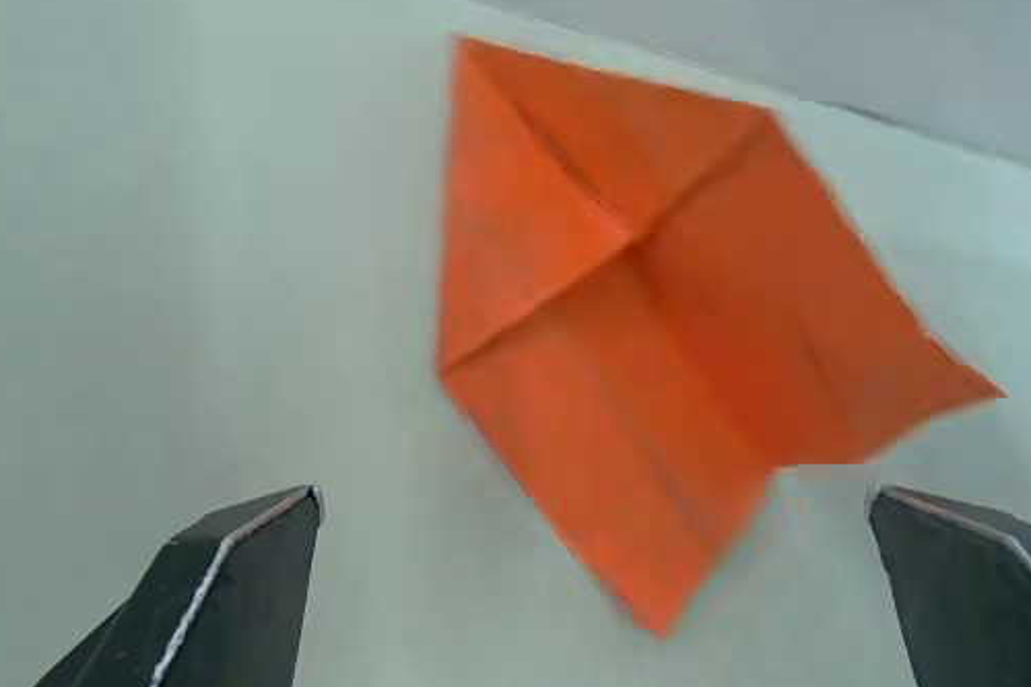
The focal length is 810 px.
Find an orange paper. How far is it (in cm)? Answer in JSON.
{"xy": [673, 324], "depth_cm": 23.1}
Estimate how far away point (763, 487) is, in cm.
23.7
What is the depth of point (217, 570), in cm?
7.1
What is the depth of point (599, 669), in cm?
19.3
